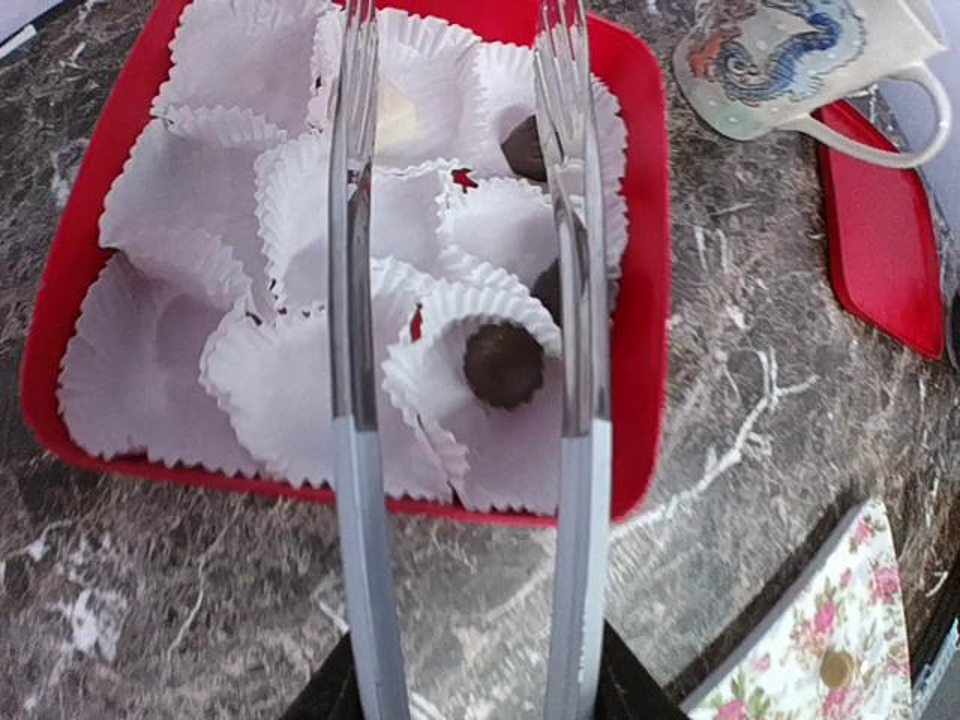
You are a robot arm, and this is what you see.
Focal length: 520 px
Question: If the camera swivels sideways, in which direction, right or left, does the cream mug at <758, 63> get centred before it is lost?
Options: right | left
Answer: right

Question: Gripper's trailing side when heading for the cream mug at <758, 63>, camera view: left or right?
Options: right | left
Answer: left

